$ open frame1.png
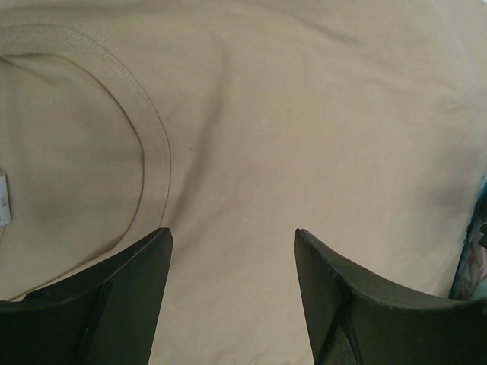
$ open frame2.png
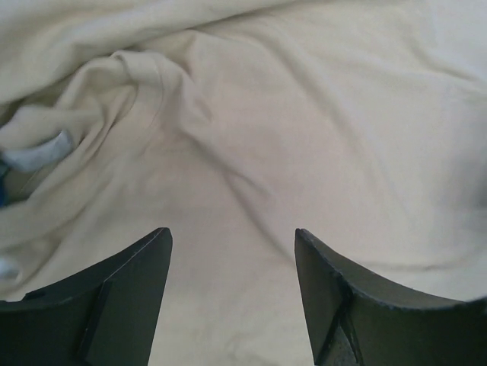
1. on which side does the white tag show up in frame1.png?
left
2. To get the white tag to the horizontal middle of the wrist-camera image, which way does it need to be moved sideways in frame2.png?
right
